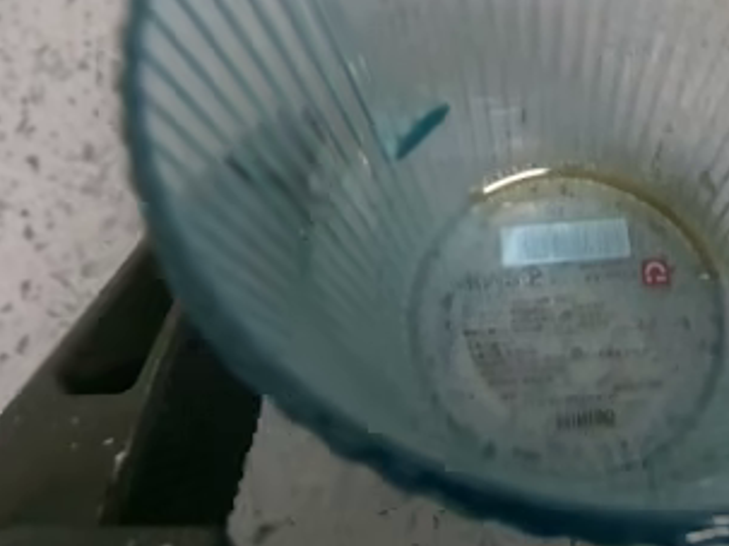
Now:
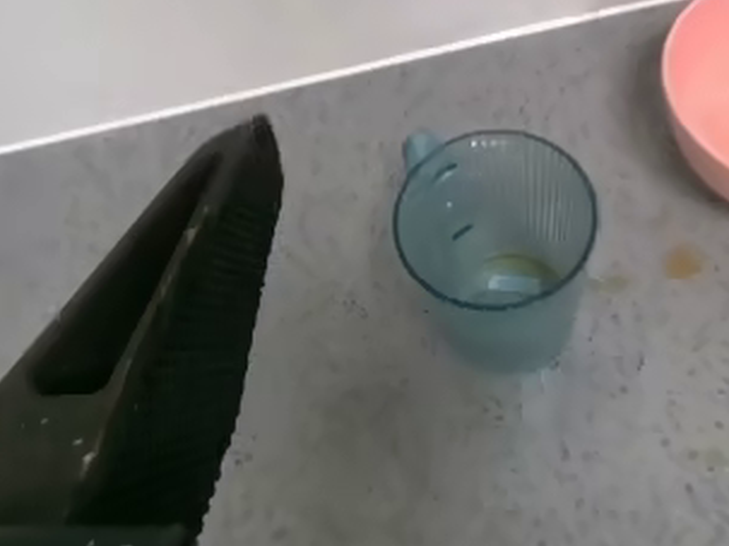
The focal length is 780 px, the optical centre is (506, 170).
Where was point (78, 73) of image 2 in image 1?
out of view
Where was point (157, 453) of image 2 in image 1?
on the gripper
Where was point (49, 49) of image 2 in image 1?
out of view
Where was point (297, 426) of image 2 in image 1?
out of view
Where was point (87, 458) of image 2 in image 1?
on the gripper
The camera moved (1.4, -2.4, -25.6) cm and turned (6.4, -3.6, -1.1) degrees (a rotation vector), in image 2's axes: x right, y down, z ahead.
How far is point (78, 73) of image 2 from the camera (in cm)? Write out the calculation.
Same point in image 1: out of view, so can't triangulate
Depth by eye ~ 45.7 cm
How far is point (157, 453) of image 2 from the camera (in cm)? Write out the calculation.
Same point in image 1: it moves with the camera, so can't triangulate
Depth by eye ~ 7.7 cm
